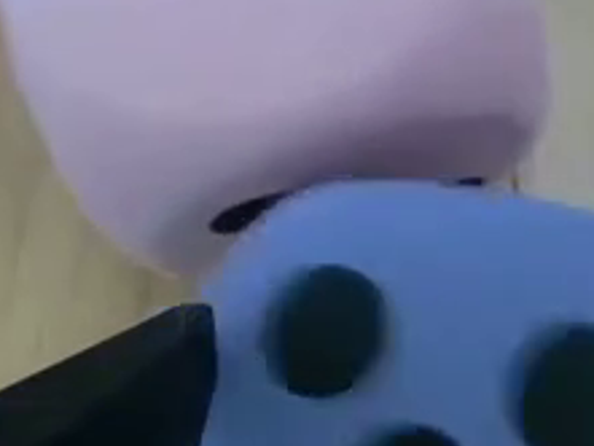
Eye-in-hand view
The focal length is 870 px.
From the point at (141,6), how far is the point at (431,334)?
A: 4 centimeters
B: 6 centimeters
B
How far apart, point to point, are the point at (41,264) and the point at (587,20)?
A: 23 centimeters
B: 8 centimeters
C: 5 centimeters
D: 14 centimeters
D
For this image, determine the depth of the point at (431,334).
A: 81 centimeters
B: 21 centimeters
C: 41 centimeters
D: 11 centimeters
D
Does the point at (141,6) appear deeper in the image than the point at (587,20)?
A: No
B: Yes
A
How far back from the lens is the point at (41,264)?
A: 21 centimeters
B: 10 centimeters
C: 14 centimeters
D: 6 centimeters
A
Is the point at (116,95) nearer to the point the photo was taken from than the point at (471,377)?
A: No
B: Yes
A
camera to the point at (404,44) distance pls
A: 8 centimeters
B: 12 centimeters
B
